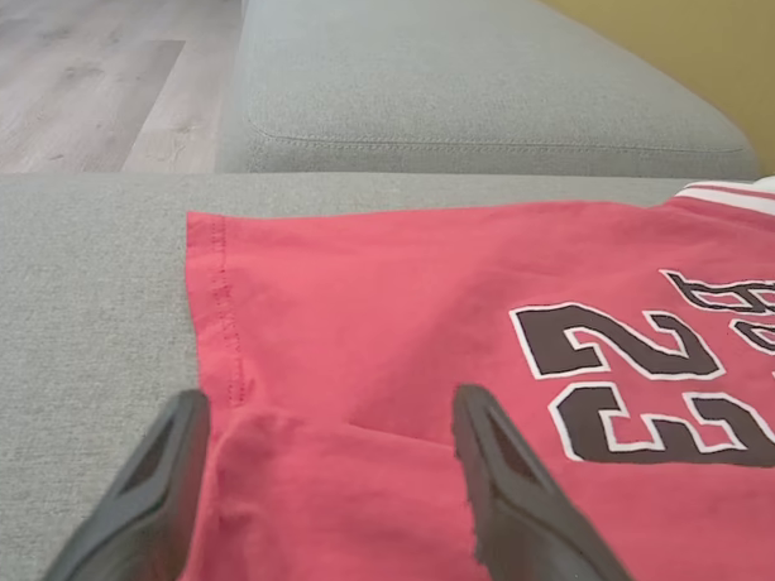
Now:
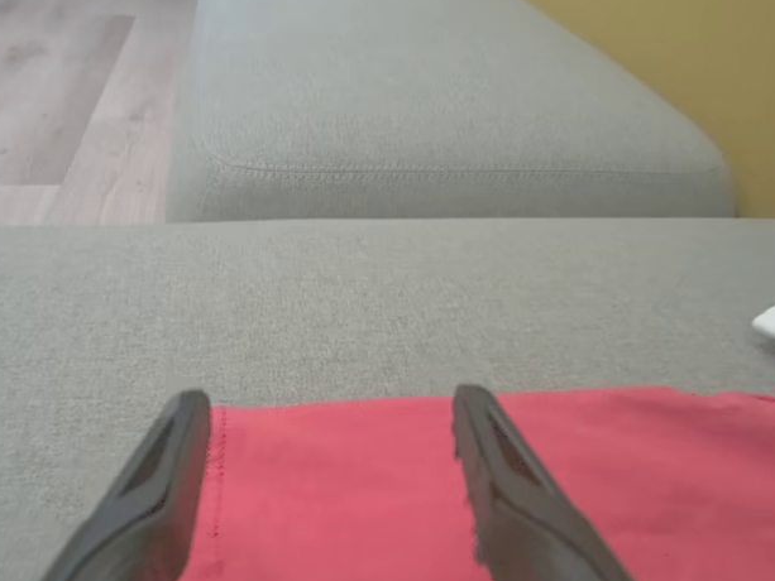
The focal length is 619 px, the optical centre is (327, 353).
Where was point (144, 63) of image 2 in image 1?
[192, 82]
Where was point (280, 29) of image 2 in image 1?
[323, 29]
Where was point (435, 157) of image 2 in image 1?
[467, 131]
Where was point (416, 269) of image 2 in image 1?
[446, 199]
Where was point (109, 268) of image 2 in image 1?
[167, 194]
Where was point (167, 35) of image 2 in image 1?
[214, 58]
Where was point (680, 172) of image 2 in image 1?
[705, 151]
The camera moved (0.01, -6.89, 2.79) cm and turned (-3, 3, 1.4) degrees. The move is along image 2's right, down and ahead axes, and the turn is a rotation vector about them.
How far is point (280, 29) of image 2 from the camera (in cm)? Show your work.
Same point in image 1: (323, 29)
Lens distortion: small
Without the rotation = (323, 29) rotated by (3, -3, -1.4) degrees = (281, -14)
Shift in y = -14 - 29 = -43 px
Pixels from centre = -14 - 353 = -367 px
Depth = (focal length × move down - pixels from centre × move ahead) / shift = (619 × (-6.89) - (-367) × 2.79) / (-43) = (-4264.91 - (-1023.93)) / (-43) = -3240.98 / (-43) = 75.4 cm
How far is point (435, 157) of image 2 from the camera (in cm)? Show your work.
Same point in image 1: (467, 131)
Lens distortion: small
Without the rotation = (467, 131) rotated by (3, -3, -1.4) degrees = (430, 93)
Shift in y = 93 - 157 = -64 px
Pixels from centre = 93 - 353 = -260 px
Depth = (focal length × move down - pixels from centre × move ahead) / shift = (619 × (-6.89) - (-260) × 2.79) / (-64) = (-4264.91 - (-725.4)) / (-64) = -3539.51 / (-64) = 55.3 cm
